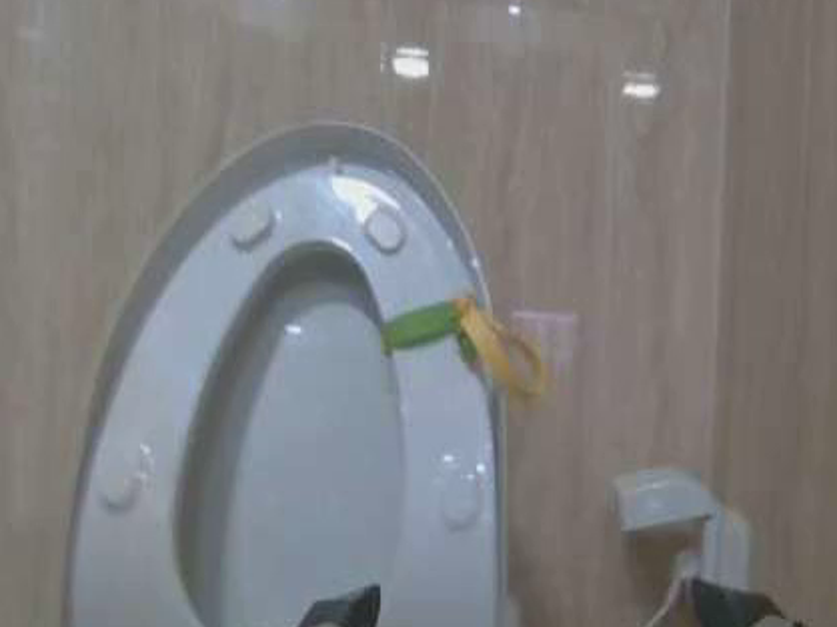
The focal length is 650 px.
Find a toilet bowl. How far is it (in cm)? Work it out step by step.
Position in the image: (279, 465)
Edge pixels: (79, 481), (499, 481)
Span in the image = 499 - 79 = 420 px
Physical span: about 37.2 cm
Depth = focal length * physical span / span in the image = 650 * 37.2 / 420 = 57.6 cm
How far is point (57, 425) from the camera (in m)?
0.871
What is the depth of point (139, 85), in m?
0.884
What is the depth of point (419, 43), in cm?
89.3
